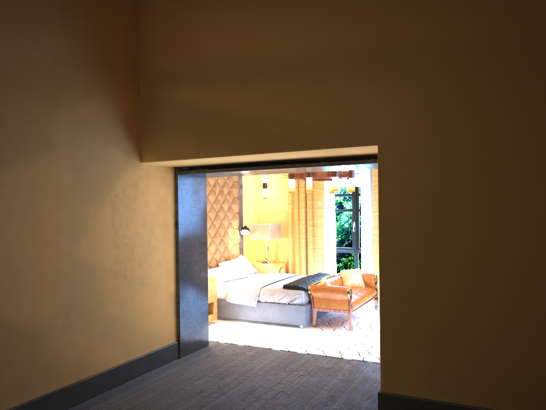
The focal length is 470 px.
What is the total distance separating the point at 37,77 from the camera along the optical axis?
3.85m

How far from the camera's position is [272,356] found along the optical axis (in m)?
5.46

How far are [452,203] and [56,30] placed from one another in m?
3.56

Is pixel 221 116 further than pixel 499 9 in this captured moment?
Yes

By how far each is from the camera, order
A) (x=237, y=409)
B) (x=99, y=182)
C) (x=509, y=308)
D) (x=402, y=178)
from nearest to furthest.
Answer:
1. (x=509, y=308)
2. (x=402, y=178)
3. (x=237, y=409)
4. (x=99, y=182)

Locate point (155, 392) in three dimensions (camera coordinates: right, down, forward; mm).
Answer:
(-1102, 1659, 4432)

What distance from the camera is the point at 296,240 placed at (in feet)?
30.1

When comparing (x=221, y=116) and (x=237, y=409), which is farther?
(x=221, y=116)

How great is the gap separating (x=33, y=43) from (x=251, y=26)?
6.06ft

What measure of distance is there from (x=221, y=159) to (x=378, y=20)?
1.94m

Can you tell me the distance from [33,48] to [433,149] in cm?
329

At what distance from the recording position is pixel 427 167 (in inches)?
144

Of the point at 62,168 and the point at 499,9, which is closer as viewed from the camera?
the point at 499,9

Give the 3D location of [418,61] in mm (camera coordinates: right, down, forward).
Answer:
(1137, -1198, 3686)

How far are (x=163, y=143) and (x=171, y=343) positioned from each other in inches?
88.3

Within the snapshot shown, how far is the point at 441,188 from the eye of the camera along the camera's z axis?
3624 mm

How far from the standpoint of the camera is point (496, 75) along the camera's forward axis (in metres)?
3.45

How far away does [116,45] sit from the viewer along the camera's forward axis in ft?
15.2

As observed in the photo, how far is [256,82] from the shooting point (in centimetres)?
432

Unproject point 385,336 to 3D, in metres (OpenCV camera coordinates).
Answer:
(0.91, 0.98, 3.83)

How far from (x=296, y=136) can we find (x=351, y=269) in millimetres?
4216

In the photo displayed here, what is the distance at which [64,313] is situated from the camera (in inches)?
160

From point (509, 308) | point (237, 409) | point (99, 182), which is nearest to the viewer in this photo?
point (509, 308)
